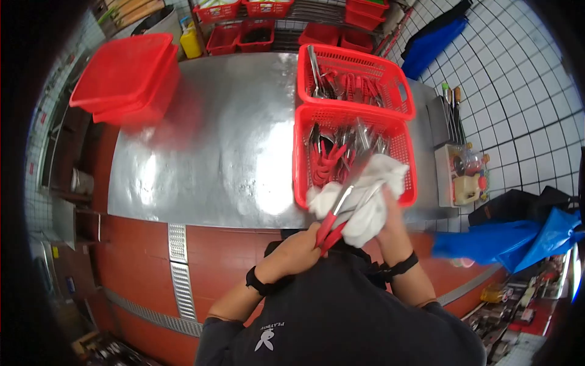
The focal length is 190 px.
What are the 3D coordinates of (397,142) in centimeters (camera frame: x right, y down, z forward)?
(35.1, -18.2, 66.7)

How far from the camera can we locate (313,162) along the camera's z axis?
0.58m

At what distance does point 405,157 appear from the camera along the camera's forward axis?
0.65m

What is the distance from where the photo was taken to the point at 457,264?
1.28 meters

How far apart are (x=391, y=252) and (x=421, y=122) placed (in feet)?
2.71

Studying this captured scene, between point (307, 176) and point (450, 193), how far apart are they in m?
0.66

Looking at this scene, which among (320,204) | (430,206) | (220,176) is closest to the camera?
(320,204)

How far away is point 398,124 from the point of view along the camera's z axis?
665 millimetres

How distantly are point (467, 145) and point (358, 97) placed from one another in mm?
554

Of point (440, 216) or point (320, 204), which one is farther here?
point (440, 216)

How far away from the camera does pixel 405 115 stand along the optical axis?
2.076 feet

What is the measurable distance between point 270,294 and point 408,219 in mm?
630

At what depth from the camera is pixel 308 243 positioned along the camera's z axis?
1.131 feet

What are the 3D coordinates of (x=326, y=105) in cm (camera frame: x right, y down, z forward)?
(5.8, -27.4, 57.3)

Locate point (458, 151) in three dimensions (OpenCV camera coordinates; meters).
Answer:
(0.727, -0.182, 0.683)

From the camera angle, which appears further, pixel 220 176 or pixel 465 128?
pixel 465 128

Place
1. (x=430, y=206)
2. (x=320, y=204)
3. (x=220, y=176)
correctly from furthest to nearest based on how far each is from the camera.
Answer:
1. (x=430, y=206)
2. (x=220, y=176)
3. (x=320, y=204)

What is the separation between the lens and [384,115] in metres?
0.62

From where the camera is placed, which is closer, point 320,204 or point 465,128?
point 320,204

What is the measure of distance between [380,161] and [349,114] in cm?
32.1

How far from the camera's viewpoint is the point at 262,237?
1348 millimetres

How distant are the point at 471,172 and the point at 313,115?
76.0 cm

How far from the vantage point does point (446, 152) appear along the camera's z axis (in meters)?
0.71
